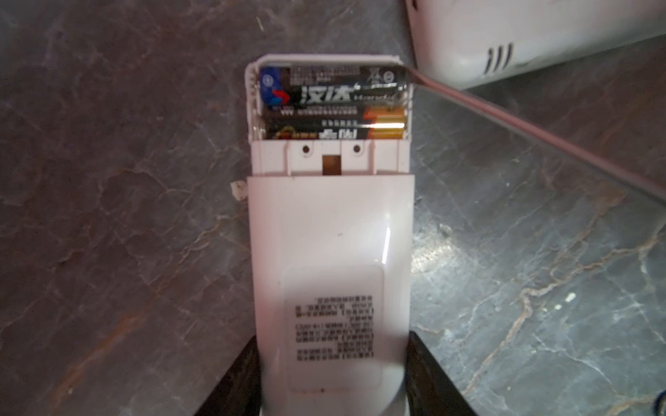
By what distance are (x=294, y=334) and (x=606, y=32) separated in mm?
126

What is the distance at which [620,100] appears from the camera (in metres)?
0.088

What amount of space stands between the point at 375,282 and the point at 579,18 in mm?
93

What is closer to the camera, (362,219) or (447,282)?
(362,219)

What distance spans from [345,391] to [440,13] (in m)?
0.113

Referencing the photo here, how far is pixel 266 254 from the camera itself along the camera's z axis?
0.249 ft

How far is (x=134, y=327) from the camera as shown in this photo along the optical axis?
9.6 cm

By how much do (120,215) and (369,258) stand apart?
0.093 meters

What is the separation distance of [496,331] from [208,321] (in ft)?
0.383

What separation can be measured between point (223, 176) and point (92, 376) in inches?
3.77

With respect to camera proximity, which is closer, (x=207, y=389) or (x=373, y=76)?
(x=373, y=76)

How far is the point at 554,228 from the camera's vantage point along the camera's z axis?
3.71 inches

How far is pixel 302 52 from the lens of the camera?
0.276 ft

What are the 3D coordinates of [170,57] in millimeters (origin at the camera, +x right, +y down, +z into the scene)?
(-56, -48, 84)

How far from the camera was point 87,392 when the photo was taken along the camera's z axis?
0.100 m

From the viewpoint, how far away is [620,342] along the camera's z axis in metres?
0.101

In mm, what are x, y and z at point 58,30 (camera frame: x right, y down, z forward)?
(-93, -56, 82)

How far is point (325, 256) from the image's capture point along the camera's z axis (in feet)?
0.247

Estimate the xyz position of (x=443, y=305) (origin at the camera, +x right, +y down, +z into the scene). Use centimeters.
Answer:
(4.4, 3.7, 9.8)

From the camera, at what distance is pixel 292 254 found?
0.246ft
